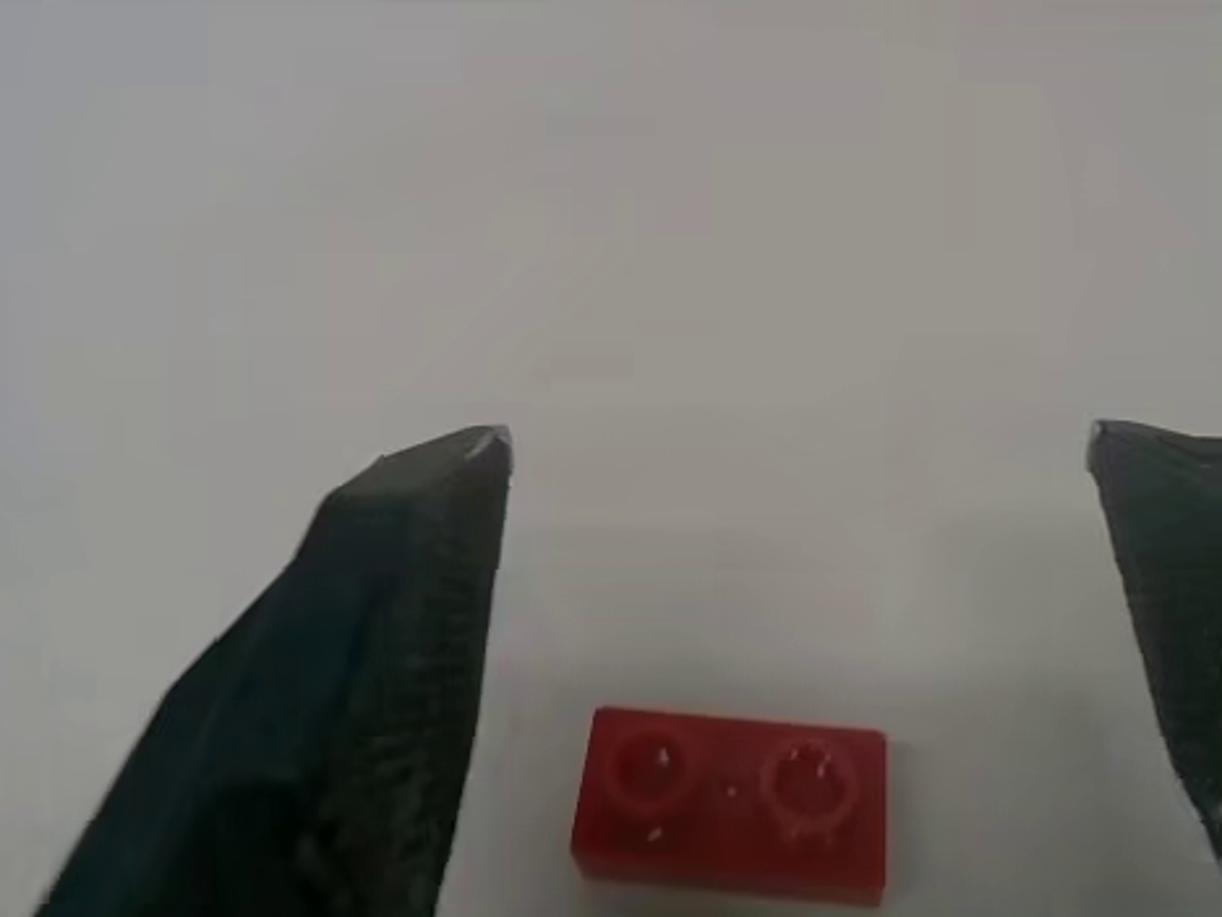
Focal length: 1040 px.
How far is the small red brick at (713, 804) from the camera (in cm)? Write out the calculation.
Actual size ≈ 3.3 cm
Edge pixels: (581, 792), (886, 820)
Apparent size = √((886 - 581)² + (820 - 792)²) = 306 px
Depth = focal length · actual size / apparent size = 1040 · 3.3 / 306 = 11.2 cm
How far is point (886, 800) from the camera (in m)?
0.108
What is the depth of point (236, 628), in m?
0.067
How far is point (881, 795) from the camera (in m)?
0.108
